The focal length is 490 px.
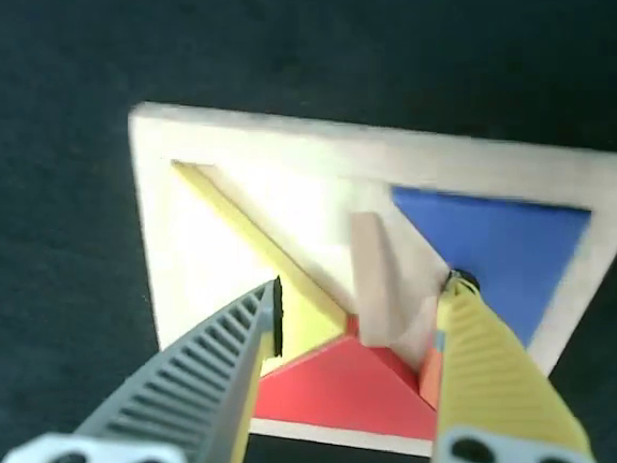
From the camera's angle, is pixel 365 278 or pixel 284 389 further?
pixel 284 389

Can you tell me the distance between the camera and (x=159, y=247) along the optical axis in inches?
5.30

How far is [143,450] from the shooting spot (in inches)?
2.81

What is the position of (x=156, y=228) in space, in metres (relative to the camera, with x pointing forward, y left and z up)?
(0.131, 0.041, 0.001)

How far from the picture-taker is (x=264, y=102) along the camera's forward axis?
0.111 metres

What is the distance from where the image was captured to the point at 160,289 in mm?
144

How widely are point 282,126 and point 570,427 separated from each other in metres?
0.080

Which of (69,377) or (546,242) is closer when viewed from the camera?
(546,242)

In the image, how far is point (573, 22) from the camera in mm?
93

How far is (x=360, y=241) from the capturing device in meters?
0.127

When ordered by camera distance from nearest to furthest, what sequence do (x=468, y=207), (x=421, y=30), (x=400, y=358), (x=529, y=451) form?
(x=529, y=451), (x=421, y=30), (x=468, y=207), (x=400, y=358)

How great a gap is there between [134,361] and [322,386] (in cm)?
6.6

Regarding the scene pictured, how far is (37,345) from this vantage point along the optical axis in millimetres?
171

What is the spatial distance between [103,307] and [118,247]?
2.6 centimetres

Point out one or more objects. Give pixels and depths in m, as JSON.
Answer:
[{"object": "yellow triangle", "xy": [296, 293], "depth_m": 0.136}, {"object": "red triangle", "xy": [338, 387], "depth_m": 0.159}, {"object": "square wooden tray", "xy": [381, 147], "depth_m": 0.110}]

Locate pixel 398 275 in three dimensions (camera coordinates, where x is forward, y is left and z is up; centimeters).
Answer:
(13.4, -2.5, -1.2)

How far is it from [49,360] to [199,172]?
0.338 ft

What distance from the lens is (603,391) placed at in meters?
0.152
